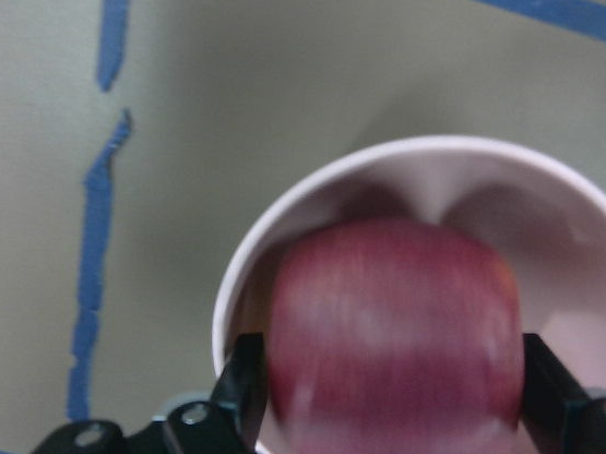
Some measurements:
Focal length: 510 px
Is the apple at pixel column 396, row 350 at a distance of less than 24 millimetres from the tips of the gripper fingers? No
